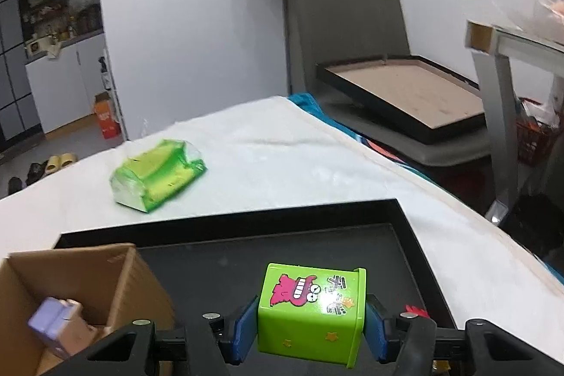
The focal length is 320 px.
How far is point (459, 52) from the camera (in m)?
0.733
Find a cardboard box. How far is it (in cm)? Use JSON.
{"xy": [108, 278], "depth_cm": 20.4}
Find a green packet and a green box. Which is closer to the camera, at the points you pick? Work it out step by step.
Green packet: pixel (151, 177), depth ≈ 40.7 cm
Green box: pixel (310, 310), depth ≈ 11.5 cm
Comparison: 11.5 < 40.7
Answer: green box
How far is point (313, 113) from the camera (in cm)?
62.6
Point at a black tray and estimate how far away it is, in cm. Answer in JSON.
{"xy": [209, 261], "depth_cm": 30.4}
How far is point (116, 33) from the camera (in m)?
1.010
